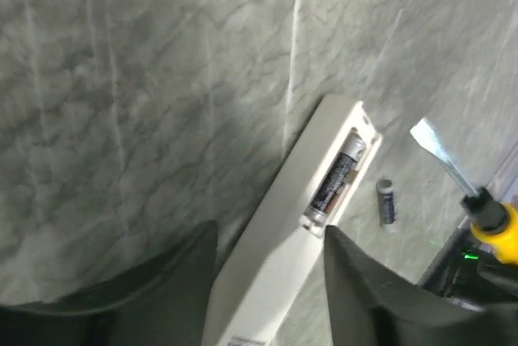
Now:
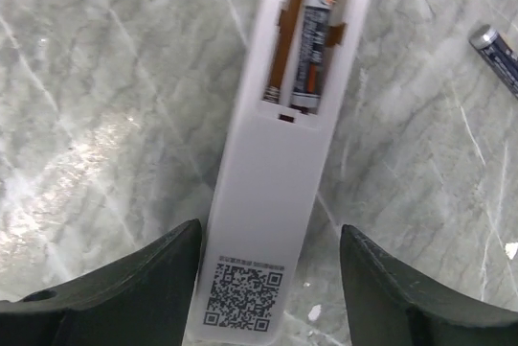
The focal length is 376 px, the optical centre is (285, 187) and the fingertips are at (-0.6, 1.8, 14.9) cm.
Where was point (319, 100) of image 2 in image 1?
[326, 218]
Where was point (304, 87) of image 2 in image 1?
[324, 208]
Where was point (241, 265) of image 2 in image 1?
[241, 344]
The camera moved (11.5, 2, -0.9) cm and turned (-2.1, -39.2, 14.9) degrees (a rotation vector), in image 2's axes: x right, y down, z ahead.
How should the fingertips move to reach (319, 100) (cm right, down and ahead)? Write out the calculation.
In image 1: (326, 218)
Lens distortion: small
Without the rotation = (326, 218) rotated by (2.1, 39.2, -14.9) degrees = (671, 153)
Shift in x = 671 − 319 = 352 px
Pixels from centre = 671 − 285 = 386 px
Depth = (focal length × move right − pixels from centre × move ahead) / shift = (376 × 11.5 − 386 × (-0.9)) / 352 = (4324 − (-347.4)) / 352 = 4671.4 / 352 = 13.3 cm
Right of the camera = (x − centre x) × depth / focal length = (319 − 285) × 13.3 / 376 = 1.2 cm
Down from the camera = (y − centre y) × depth / focal length = (100 − 187) × 13.3 / 376 = -3.1 cm
From the fingertips = (right, down, depth) − fingertips = (1.2, -3.1, 13.3) − (-0.6, 1.8, 14.9) = (1.8, -4.9, -1.6) cm
If I closed now, would that point be between the fingertips? no
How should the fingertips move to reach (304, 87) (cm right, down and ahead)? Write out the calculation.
In image 1: (324, 208)
Lens distortion: small
Without the rotation = (324, 208) rotated by (2.1, 39.2, -14.9) degrees = (663, 140)
Shift in x = 663 − 304 = 359 px
Pixels from centre = 663 − 285 = 378 px
Depth = (focal length × move right − pixels from centre × move ahead) / shift = (376 × 11.5 − 378 × (-0.9)) / 359 = (4324 − (-340.2)) / 359 = 4664.2 / 359 = 13.0 cm
Right of the camera = (x − centre x) × depth / focal length = (304 − 285) × 13.0 / 376 = 0.7 cm
Down from the camera = (y − centre y) × depth / focal length = (87 − 187) × 13.0 / 376 = -3.5 cm
From the fingertips = (right, down, depth) − fingertips = (0.7, -3.5, 13.0) − (-0.6, 1.8, 14.9) = (1.3, -5.3, -1.9) cm
If I closed now, would that point be between the fingertips? no
